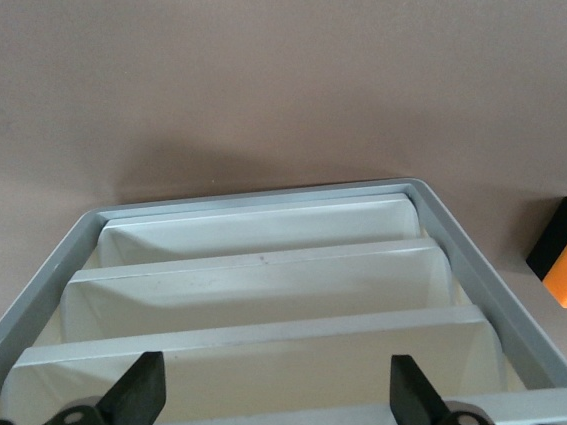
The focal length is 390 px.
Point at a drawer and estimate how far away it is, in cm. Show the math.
Location: (261, 370)
Edge pixels: (1, 321), (533, 321)
Span in the image = 533 - 1 = 532 px
True span ≈ 28.5 cm
Depth = focal length * true span / span in the image = 390 * 28.5 / 532 = 20.9 cm
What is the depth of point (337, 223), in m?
0.325
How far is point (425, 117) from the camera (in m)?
0.305
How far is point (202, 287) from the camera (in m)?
0.270
